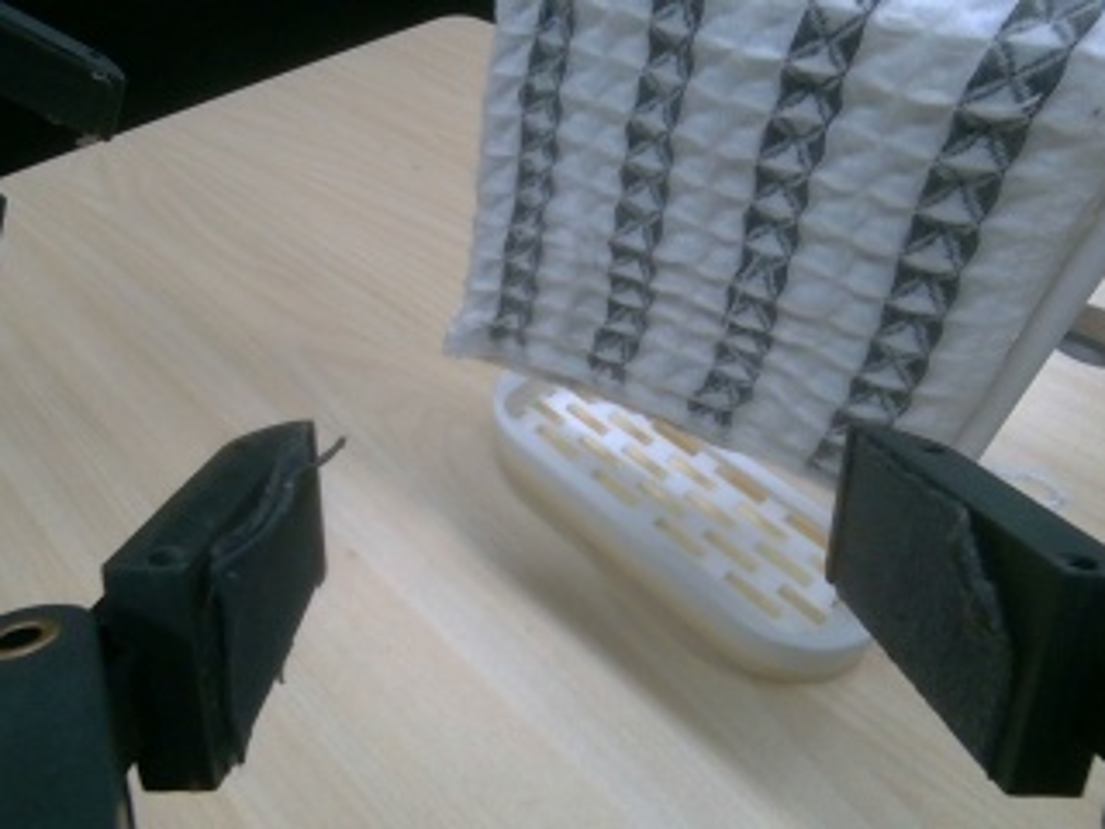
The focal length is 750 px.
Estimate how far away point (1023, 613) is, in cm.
6.8
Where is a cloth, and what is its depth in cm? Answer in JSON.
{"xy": [795, 181], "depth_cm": 16.1}
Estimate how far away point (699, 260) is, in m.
0.19
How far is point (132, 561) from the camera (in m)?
0.07
